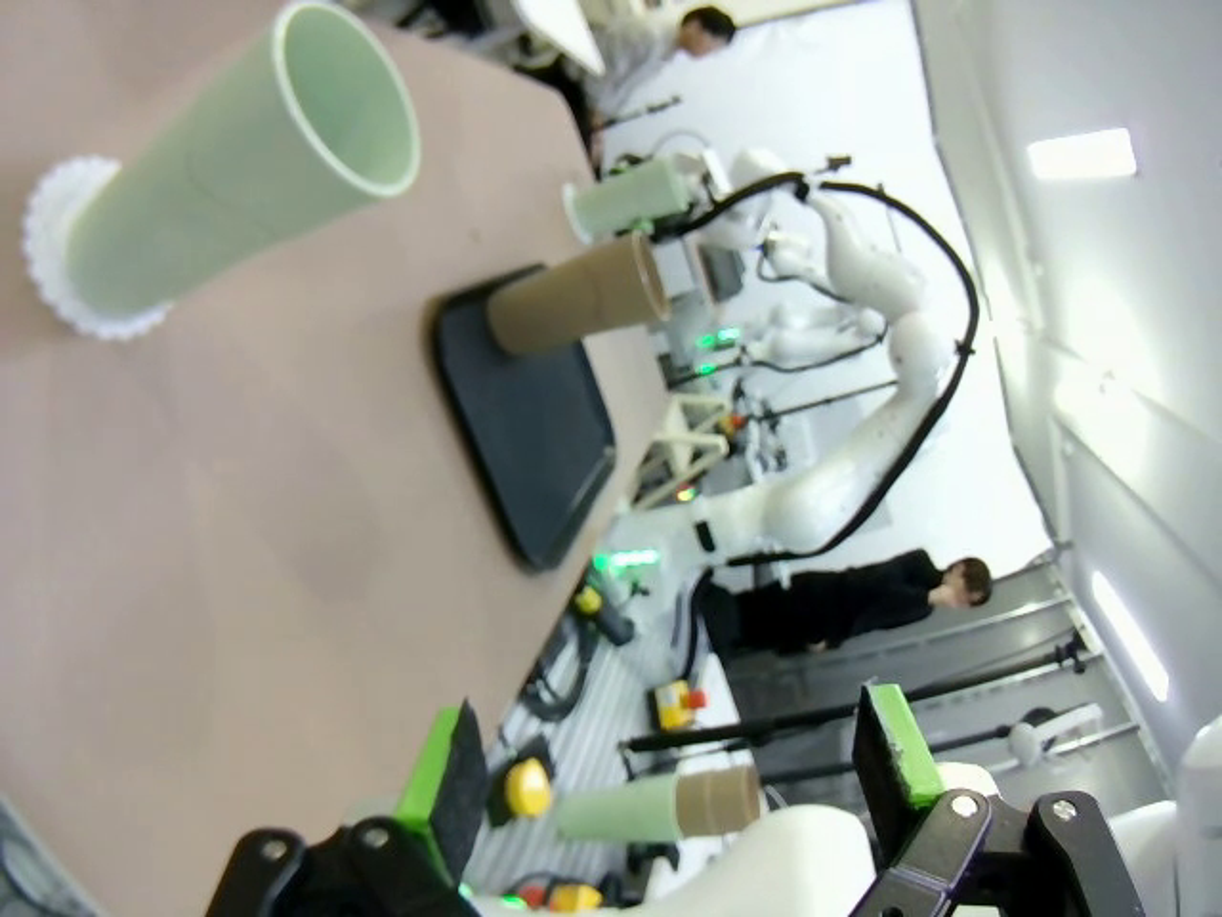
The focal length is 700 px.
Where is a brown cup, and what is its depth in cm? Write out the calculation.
Position in the image: (573, 306)
Endpoints: (562, 261), (585, 334)
Apparent size = sqrt((585 - 562)^2 + (334 - 261)^2) = 77 px
Real size ≈ 7.0 cm
Distance = focal length * real size / apparent size = 700 * 7.0 / 77 = 63.6 cm
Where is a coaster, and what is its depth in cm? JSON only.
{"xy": [52, 226], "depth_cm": 22.9}
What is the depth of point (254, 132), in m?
0.190
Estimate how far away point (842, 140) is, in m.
3.202
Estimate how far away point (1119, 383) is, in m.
2.586
